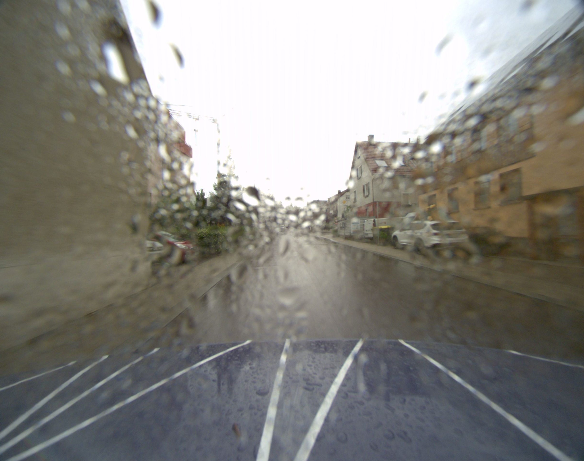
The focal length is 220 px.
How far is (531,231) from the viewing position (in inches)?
322

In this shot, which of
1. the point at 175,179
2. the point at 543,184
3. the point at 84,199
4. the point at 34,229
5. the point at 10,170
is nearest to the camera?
the point at 10,170

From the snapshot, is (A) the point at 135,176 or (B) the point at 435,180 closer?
(A) the point at 135,176

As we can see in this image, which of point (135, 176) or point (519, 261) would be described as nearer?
point (135, 176)

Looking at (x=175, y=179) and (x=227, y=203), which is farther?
(x=227, y=203)

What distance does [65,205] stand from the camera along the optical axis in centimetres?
352

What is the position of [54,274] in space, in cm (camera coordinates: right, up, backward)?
(-370, -68, -336)

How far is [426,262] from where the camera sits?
950 centimetres

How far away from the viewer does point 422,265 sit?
891 centimetres

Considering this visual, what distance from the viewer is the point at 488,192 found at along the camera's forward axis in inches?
419

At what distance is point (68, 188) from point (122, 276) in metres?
2.04

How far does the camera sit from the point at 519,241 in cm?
889

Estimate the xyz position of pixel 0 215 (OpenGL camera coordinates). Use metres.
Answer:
(-3.69, 0.19, -2.71)

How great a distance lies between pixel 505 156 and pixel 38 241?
1446 centimetres

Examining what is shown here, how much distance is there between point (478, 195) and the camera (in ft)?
36.2

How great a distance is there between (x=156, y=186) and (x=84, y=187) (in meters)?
15.1

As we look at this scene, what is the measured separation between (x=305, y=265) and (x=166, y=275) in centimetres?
525

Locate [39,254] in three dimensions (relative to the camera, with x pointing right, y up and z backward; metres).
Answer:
(-3.70, -0.36, -3.15)

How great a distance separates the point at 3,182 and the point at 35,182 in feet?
1.20

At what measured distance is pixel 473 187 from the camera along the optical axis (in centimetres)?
1122

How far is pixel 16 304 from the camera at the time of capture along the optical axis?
2852 mm

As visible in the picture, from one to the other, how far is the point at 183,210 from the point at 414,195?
23.5 meters

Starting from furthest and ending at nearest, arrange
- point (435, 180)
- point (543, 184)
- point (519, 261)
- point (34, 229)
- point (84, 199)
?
point (435, 180) → point (519, 261) → point (543, 184) → point (84, 199) → point (34, 229)
